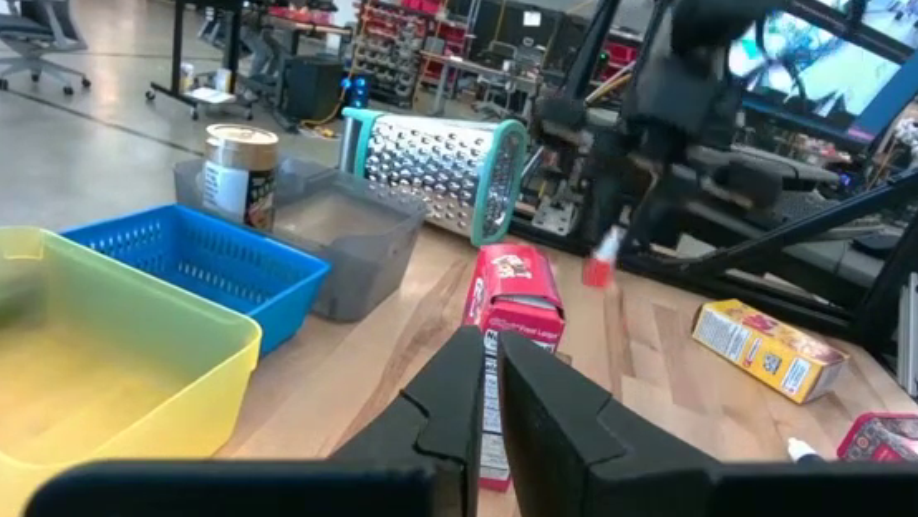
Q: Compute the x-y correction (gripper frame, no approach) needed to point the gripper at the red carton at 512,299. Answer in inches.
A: right: 1.0 inches and down: 2.4 inches
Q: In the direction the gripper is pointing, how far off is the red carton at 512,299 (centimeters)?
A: 15.9 centimeters
